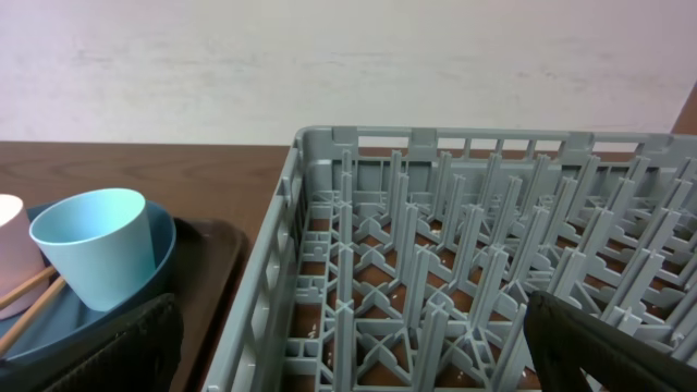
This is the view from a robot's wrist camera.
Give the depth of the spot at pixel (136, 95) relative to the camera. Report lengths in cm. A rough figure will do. 58 cm
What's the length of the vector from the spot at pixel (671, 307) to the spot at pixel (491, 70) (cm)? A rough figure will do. 38 cm
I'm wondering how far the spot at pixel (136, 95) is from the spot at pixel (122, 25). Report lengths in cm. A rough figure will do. 10 cm
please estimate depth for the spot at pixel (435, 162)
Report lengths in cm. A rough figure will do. 43 cm
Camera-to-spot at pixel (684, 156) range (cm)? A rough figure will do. 41 cm
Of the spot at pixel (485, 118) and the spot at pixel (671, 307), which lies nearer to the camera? the spot at pixel (671, 307)
